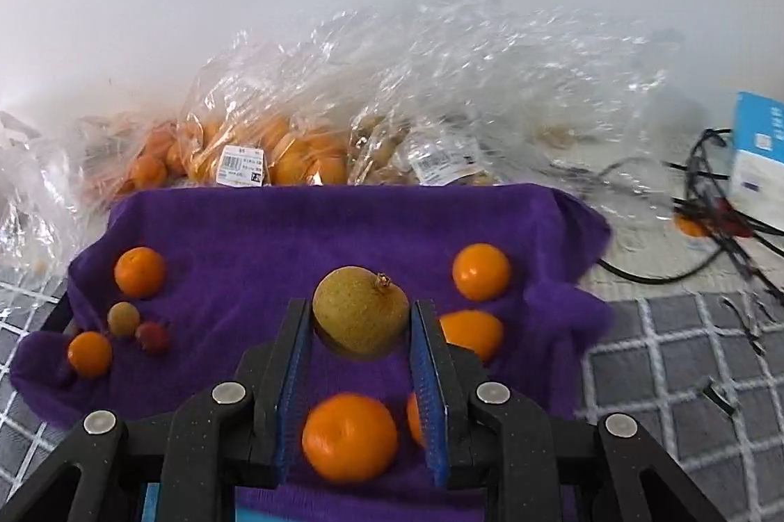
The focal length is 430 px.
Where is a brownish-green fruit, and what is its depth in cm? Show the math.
Location: (361, 311)
Edge pixels: (312, 297), (405, 330)
Size in the image = sqrt((405 - 312)^2 + (330 - 297)^2) = 99 px
Real size ≈ 2.6 cm
Distance from the camera = focal length * real size / size in the image = 430 * 2.6 / 99 = 11.3 cm
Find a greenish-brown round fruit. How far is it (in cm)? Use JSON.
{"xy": [123, 318], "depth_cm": 25.2}
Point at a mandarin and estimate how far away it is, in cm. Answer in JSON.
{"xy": [349, 436], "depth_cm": 16.0}
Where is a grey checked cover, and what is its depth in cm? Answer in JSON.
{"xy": [700, 343], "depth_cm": 17.8}
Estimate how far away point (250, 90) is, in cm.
38.7
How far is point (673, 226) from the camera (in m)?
0.259
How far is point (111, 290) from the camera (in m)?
0.285
